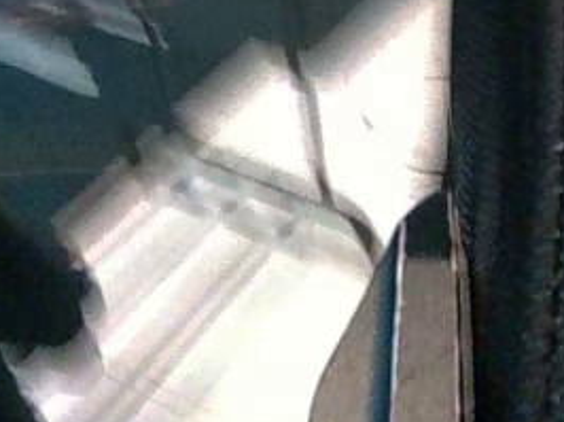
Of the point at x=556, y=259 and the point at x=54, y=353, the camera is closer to the point at x=556, y=259.
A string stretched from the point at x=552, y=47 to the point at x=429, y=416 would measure 31 millimetres.
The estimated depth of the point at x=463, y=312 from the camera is 78 millimetres.
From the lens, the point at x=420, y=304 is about 79 millimetres away.
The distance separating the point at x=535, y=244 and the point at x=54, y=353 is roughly 747 millimetres.
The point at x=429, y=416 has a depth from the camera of 72 millimetres.
